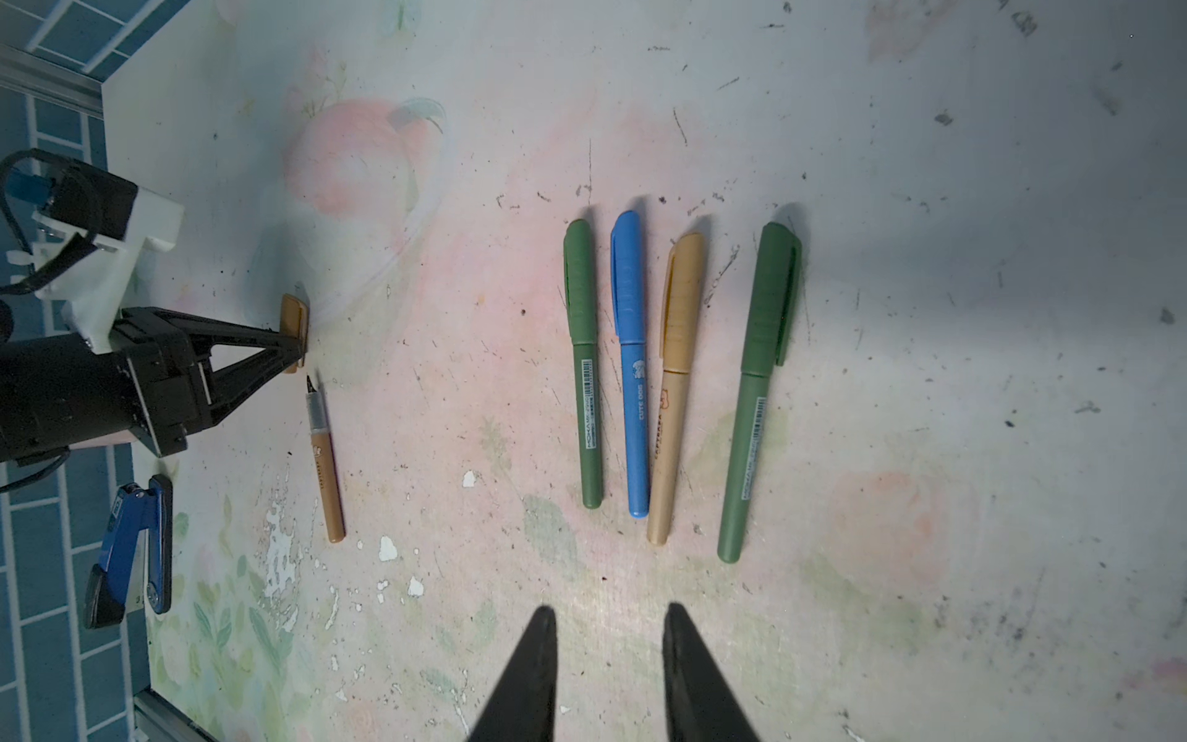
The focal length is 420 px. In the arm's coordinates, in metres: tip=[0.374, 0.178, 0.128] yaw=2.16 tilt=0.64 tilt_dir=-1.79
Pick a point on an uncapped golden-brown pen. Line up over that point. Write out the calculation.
Uncapped golden-brown pen: at (325, 462)
Where the gripper would land: (714, 495)
Gap right in the picture ≈ -0.295 m
Gap up in the picture ≈ -0.011 m (as if seen from straight overhead; perspective puts the point's pixel above the landing spot)
Picture right, in the arm's axes = (cos(yaw), sin(yaw)) = (cos(2.16), sin(2.16)) = (-0.556, 0.831)
Picture up, in the arm's axes = (-sin(yaw), cos(yaw)) = (-0.831, -0.556)
Move = gap right · picture right + gap up · picture up = -0.295 · (-0.556, 0.831) + (-0.011) · (-0.831, -0.556) = (0.173, -0.239) m
Target = tip + move = (0.374, 0.178) + (0.173, -0.239) = (0.547, -0.061) m
Length of the move = √(0.173² + (-0.239)²) = 0.295 m
Lined up before moving (within 0.02 m)? 0.295 ≥ 0.02, so no
